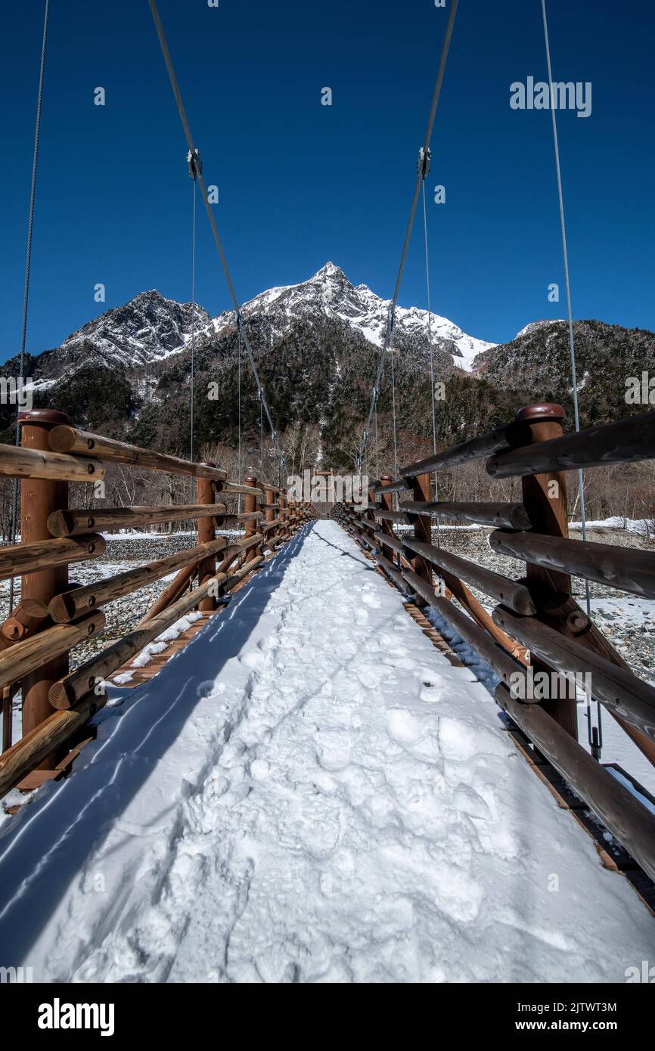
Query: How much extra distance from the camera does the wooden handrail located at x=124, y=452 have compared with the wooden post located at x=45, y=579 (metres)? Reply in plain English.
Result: The gap is 0.41 m.
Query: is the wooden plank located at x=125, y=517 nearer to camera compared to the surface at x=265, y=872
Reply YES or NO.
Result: NO
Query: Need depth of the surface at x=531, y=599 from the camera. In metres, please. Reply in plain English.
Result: Estimated at 1.91 m.
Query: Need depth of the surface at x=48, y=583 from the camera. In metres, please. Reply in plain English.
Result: Approximately 1.93 m.
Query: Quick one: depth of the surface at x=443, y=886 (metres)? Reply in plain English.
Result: Roughly 1.45 m from the viewpoint.
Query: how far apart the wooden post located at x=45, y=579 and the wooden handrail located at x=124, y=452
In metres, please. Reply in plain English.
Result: approx 0.70 m
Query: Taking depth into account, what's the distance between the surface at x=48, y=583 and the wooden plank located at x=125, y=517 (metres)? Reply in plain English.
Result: The distance is about 0.58 m.
